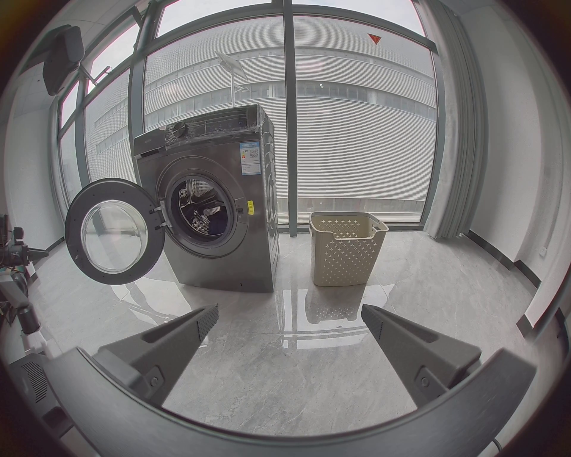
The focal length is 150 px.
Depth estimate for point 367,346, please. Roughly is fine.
Looks like 49cm.

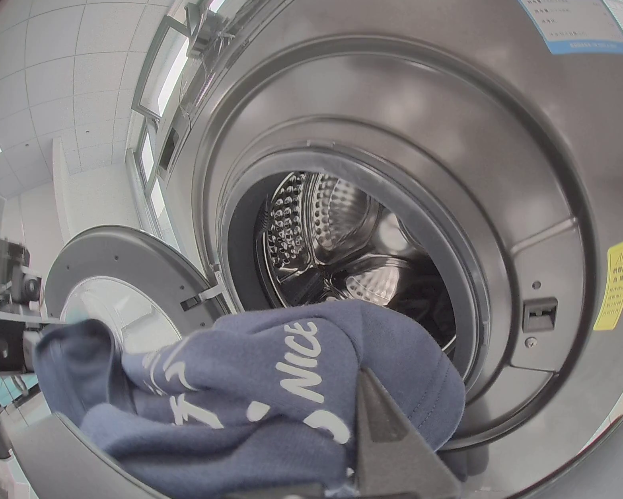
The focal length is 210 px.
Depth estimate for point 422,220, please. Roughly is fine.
Looks like 11cm.

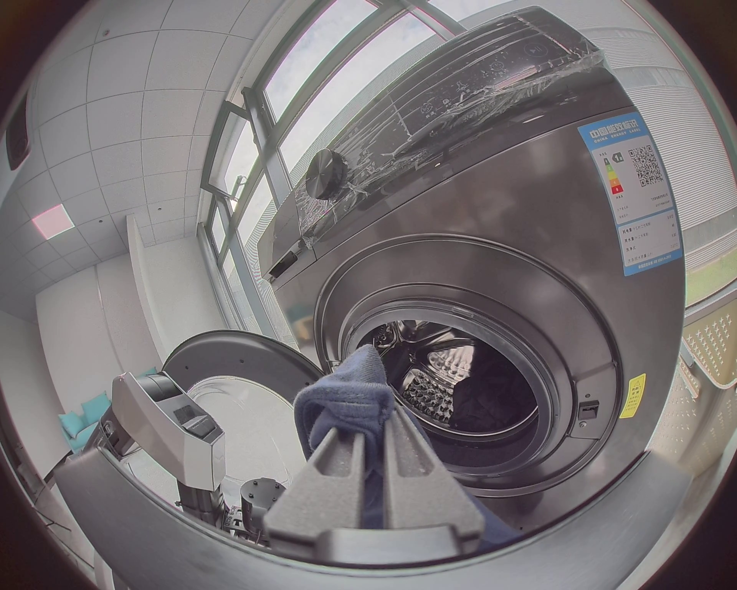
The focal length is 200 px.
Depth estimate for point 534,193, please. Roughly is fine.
Looks like 11cm.

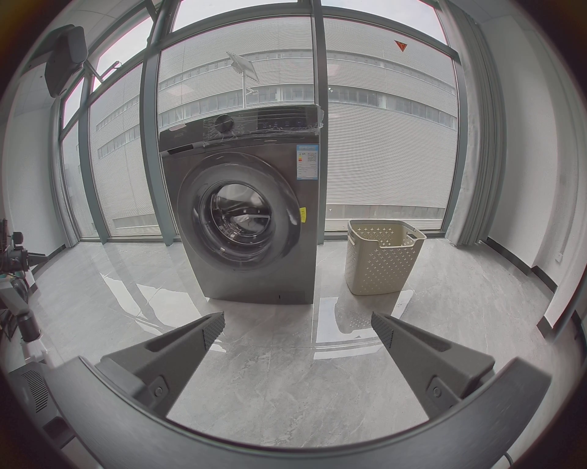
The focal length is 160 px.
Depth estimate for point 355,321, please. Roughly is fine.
Looks like 65cm.

